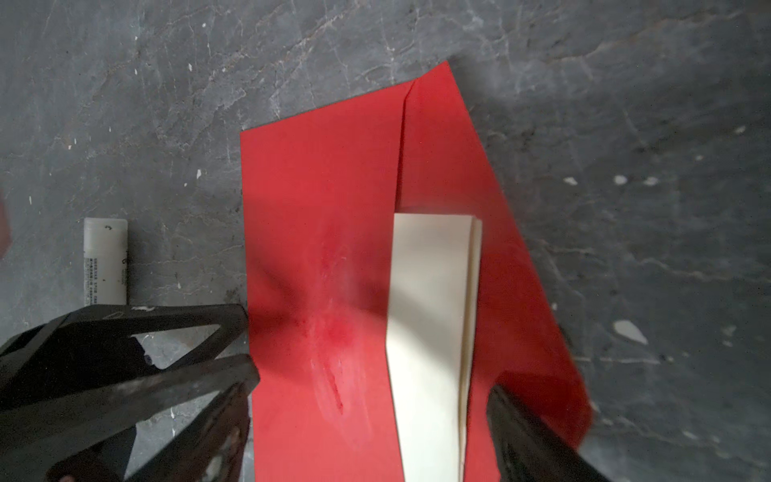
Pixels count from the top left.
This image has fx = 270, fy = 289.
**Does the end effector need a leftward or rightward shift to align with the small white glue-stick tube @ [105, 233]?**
Left.

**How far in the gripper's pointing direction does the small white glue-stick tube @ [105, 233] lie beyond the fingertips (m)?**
0.132 m.

